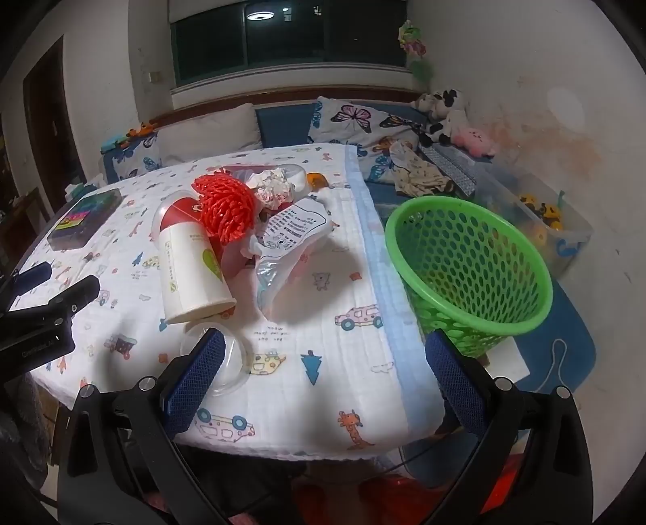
How far into the scene is the spot at [191, 248], counting from the camera?
(1) 197 mm
(2) 133 mm
(1)
dist the spot at [351, 72] to the spot at [182, 246]?
(1) 2070 mm
(2) 1082 mm
(1)
Where along the depth axis is the spot at [351, 72], counting from the camera?
(1) 2787 mm
(2) 4920 mm
(3) 894 mm
(4) 1579 mm
(4)
From the camera's point of view, is the spot at [115, 303] or the spot at [315, 111] farther away?
(1) the spot at [115, 303]
(2) the spot at [315, 111]
(2)
In this picture, how far from the camera is the spot at [296, 76]?
(1) 1581 mm
(2) 854 mm
(1)
